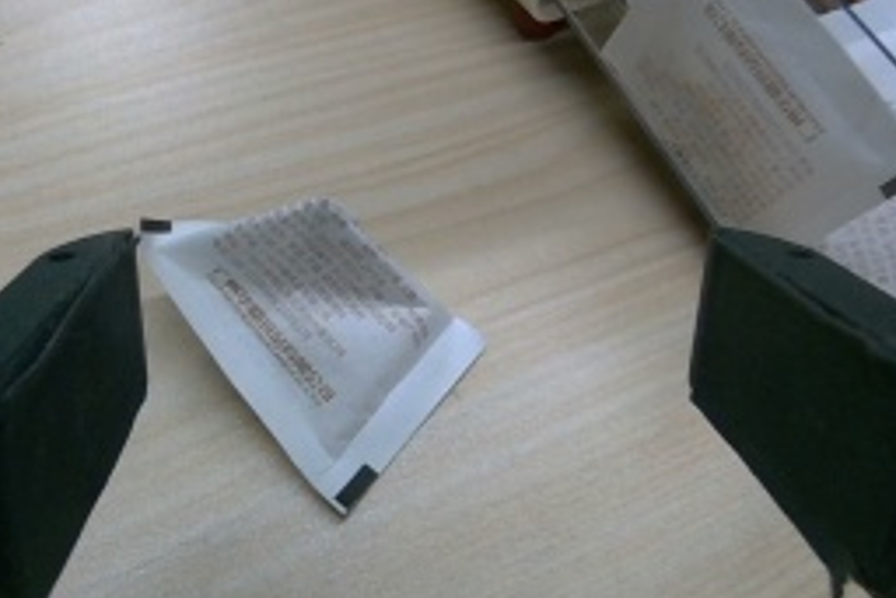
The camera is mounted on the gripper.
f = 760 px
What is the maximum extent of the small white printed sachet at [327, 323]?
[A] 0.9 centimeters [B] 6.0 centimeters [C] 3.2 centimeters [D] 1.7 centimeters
B
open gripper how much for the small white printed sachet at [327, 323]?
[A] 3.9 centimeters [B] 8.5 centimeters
A
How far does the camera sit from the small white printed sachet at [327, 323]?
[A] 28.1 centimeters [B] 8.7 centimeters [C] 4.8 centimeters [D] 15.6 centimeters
D
